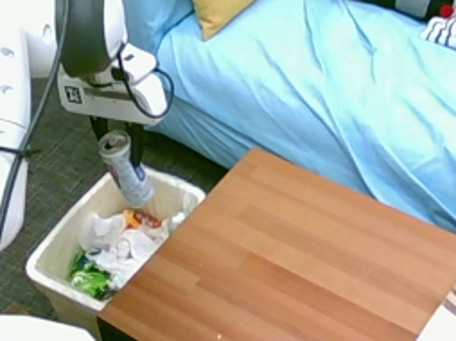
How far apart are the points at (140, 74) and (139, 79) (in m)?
0.009
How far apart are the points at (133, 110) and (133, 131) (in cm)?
5.3
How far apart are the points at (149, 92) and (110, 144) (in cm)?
16.6
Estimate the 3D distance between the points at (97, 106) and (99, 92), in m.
0.028
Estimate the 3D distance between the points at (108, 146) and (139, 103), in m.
0.139
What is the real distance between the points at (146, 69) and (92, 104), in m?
0.133
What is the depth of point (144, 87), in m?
1.113
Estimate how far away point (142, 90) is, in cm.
110.9
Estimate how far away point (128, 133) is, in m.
1.197
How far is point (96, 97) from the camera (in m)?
1.175
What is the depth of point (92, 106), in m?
1.191
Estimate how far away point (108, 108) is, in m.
1.175
